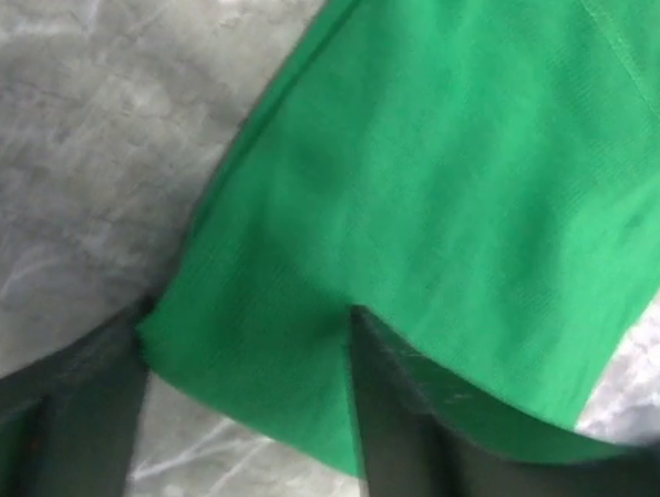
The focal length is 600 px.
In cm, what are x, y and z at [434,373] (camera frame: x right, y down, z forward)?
(1.7, 2.0, 10.0)

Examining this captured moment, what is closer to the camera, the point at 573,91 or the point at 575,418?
the point at 573,91

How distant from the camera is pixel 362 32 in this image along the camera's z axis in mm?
144

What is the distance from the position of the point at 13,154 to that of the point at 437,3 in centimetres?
10.3

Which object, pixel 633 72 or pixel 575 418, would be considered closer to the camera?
pixel 633 72

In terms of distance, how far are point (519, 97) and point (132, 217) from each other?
105 millimetres

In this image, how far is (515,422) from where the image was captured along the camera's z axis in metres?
0.081

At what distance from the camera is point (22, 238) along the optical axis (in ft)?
0.405

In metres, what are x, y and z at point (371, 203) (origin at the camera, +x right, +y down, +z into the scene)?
(0.010, -0.012, 0.155)

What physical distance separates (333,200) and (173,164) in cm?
4.0

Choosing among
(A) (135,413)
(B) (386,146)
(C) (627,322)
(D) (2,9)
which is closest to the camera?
(D) (2,9)

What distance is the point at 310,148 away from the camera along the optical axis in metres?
0.145

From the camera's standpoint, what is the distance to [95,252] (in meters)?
0.134

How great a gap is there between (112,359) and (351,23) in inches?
3.71

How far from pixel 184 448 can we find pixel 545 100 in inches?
5.58

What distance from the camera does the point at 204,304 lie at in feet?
0.474

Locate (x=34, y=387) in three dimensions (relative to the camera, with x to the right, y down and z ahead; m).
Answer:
(-0.044, 0.021, 0.086)

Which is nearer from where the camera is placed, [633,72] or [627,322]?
[633,72]

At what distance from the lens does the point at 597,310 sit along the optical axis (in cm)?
21.7

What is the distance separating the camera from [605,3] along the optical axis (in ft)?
0.527

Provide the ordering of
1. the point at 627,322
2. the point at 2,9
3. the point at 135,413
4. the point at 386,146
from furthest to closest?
the point at 627,322, the point at 386,146, the point at 135,413, the point at 2,9

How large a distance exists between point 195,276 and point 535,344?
0.114m

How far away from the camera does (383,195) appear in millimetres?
156
